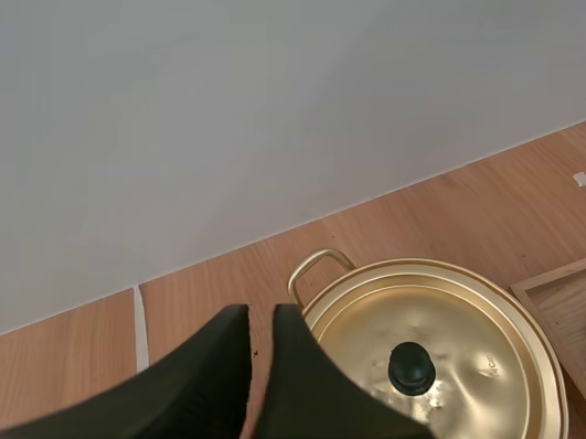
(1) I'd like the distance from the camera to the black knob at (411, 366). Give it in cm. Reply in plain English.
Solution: The distance between the lens and the black knob at (411, 366) is 24 cm.
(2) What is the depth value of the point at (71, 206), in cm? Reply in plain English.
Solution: The camera is separated from the point at (71, 206) by 35 cm.
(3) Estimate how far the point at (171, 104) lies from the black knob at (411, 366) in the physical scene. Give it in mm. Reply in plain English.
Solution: The straight-line distance between the black knob at (411, 366) and the point at (171, 104) is 233 mm.
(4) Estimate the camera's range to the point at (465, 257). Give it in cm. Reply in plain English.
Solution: In camera coordinates, the point at (465, 257) has a depth of 38 cm.
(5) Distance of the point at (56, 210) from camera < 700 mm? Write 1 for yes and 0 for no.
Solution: 1
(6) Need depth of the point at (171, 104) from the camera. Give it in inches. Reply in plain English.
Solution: The point at (171, 104) appears at a camera distance of 12 in.
